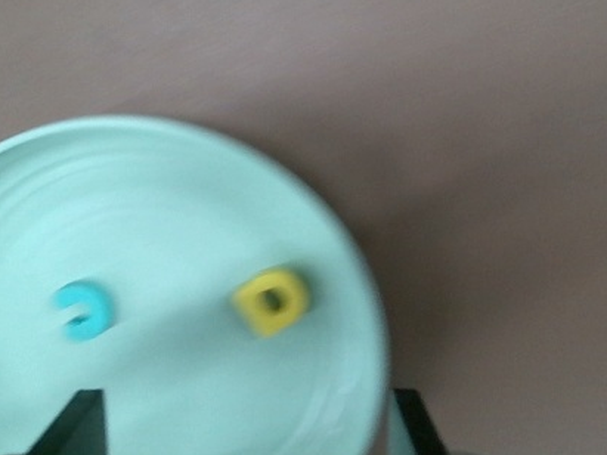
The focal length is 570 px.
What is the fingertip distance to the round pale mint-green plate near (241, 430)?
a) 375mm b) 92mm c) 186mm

b

